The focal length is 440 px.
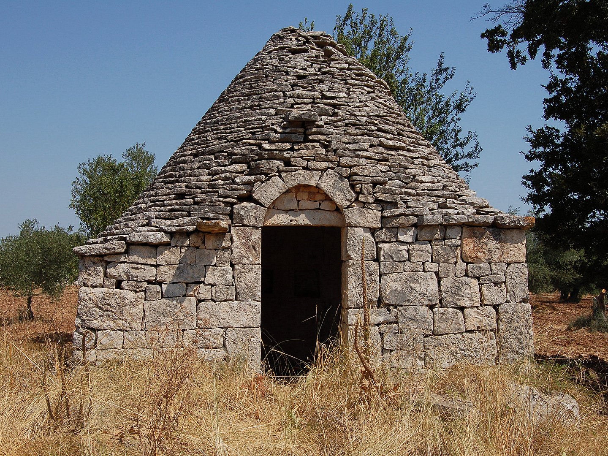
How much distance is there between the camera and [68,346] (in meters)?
5.20

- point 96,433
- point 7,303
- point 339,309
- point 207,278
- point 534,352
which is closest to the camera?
point 96,433

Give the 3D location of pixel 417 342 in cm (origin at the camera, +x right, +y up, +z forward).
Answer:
(135, -137, 526)

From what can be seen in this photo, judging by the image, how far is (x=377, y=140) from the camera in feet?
19.3

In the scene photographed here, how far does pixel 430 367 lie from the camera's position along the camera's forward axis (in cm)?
520

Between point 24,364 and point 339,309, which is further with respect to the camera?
point 339,309

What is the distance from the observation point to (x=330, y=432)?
366 cm

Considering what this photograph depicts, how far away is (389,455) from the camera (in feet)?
11.0

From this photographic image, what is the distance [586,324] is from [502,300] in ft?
26.9

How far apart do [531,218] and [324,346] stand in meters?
3.12

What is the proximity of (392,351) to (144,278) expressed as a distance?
10.0ft

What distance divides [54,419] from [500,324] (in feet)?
16.0

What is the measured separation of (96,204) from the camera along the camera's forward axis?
11.2 m

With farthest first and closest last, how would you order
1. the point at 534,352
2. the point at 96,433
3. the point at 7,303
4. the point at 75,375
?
the point at 7,303 → the point at 534,352 → the point at 75,375 → the point at 96,433

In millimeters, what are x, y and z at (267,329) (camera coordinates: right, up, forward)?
(-755, -2073, 8871)

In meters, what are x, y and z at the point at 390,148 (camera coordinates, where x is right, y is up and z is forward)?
(1.17, 1.07, 5.96)

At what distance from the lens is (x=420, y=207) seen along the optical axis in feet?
17.8

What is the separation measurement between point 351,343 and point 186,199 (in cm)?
266

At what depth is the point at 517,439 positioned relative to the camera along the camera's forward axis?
3.52 meters

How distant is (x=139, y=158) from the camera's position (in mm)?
16129

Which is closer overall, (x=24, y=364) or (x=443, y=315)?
(x=24, y=364)

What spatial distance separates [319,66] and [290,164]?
6.27 ft

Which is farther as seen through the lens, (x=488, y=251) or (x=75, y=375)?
(x=488, y=251)
